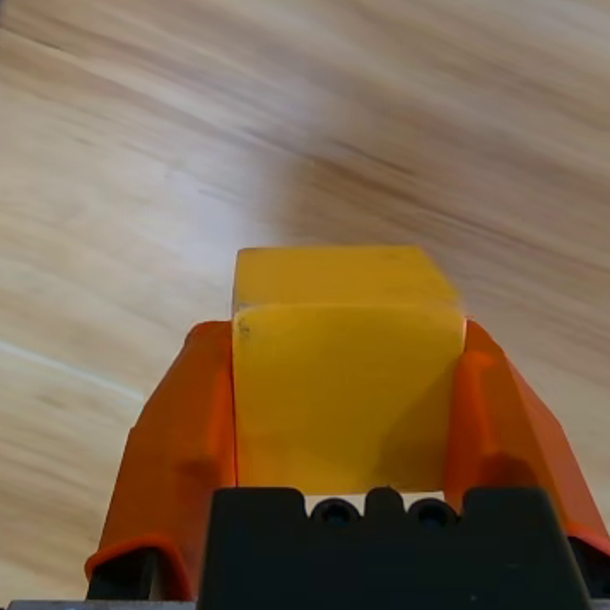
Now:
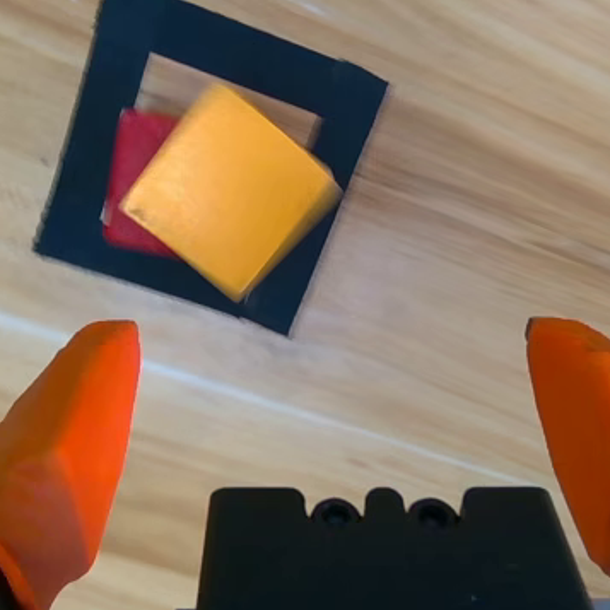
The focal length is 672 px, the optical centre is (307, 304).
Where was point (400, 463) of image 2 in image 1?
[102, 406]
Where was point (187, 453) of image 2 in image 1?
out of view
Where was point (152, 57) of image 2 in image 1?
out of view
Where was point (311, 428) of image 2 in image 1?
out of view
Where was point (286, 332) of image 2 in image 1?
out of view
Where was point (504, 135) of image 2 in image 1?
out of view
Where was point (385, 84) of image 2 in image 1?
out of view
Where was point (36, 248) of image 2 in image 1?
out of view
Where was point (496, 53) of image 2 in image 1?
out of view
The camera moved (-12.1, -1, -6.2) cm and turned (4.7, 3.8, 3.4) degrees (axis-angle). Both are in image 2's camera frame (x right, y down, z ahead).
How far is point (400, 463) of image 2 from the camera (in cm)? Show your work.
Same point in image 1: (102, 406)
Lens distortion: small
Corrected for the turn = (102, 406) rotated by (-4.7, -3.8, -3.4) degrees = (57, 480)
Shift in x = 57 - 400 = -343 px
Pixels from centre = 57 - 307 = -250 px
Depth = (focal length * move right - pixels from centre * move ahead) / shift = (672 * (-12.1) - (-250) * (-6.2)) / (-343) = (-8131.2 - 1550) / (-343) = -9681.2 / (-343) = 28.2 cm
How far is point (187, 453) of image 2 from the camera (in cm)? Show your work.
Same point in image 1: out of view, so can't triangulate
Estimated depth: about 27.5 cm
